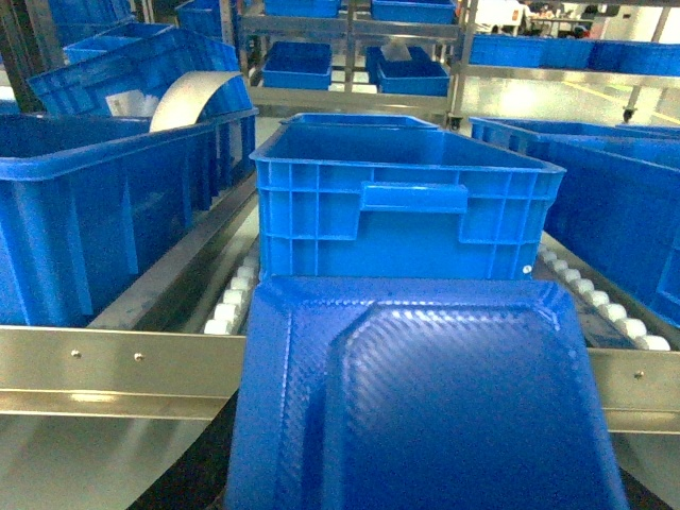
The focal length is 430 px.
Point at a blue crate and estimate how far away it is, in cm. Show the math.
Position in the image: (404, 214)
Edge pixels: (259, 195), (552, 198)
Size in pixels = sqrt((552 - 259)^2 + (198 - 195)^2) = 293 px
True size: about 29.5 cm
Distance = focal length * true size / size in pixels = 430 * 29.5 / 293 = 43.3 cm
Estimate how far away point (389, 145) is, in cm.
82.5
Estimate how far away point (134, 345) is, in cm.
38.5
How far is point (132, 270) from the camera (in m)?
0.51
